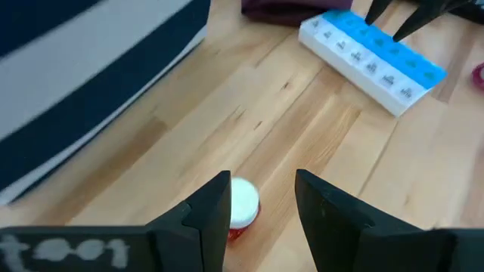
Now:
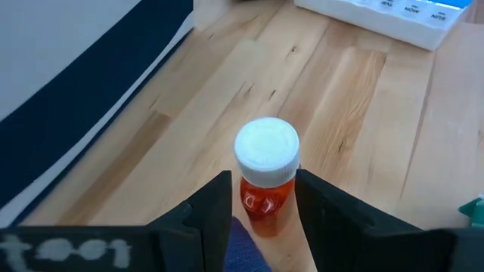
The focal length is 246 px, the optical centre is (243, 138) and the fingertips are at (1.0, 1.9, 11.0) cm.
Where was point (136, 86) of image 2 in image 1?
[143, 90]
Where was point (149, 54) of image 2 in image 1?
[160, 64]
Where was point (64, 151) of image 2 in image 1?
[65, 145]
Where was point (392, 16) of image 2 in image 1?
[372, 81]
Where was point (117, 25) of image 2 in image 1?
[138, 43]
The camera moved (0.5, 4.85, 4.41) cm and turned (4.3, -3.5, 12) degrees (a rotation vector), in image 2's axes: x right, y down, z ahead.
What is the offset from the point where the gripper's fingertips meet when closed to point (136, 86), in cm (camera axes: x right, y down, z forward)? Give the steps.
Match in image 1: (143, 90)
Lens distortion: small
Without the rotation = (143, 90) rotated by (-4.3, 3.5, -12) degrees = (155, 129)
Disparity in y = 129 - 86 = 43 px
Pixels from centre = 129 - 138 = -9 px
Depth = (focal length · move down - pixels from centre · move ahead) / disparity = (246 · 4.85 - (-9) · 4.41) / 43 = (1193.1 - (-39.69)) / 43 = 1232.79 / 43 = 28.7 cm
Right of the camera ≈ -12.6 cm
Down from the camera ≈ -6.1 cm
From the fingertips = (right, down, depth) - fingertips = (-12.6, -6.1, 28.7) - (1.0, 1.9, 11.0) = (-13.6, -8.0, 17.7) cm
If I closed now, would that point be between the fingertips? no
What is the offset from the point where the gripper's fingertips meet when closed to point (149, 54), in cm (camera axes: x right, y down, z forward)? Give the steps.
Match in image 1: (160, 64)
Lens distortion: small
Without the rotation = (160, 64) rotated by (-4.3, 3.5, -12) degrees = (166, 101)
Disparity in y = 101 - 54 = 47 px
Pixels from centre = 101 - 138 = -37 px
Depth = (focal length · move down - pixels from centre · move ahead) / disparity = (246 · 4.85 - (-37) · 4.41) / 47 = (1193.1 - (-163.17)) / 47 = 1356.27 / 47 = 28.9 cm
Right of the camera ≈ -11.2 cm
Down from the camera ≈ -10.0 cm
From the fingertips = (right, down, depth) - fingertips = (-11.2, -10.0, 28.9) - (1.0, 1.9, 11.0) = (-12.2, -11.9, 17.9) cm
If I closed now, would that point be between the fingertips? no
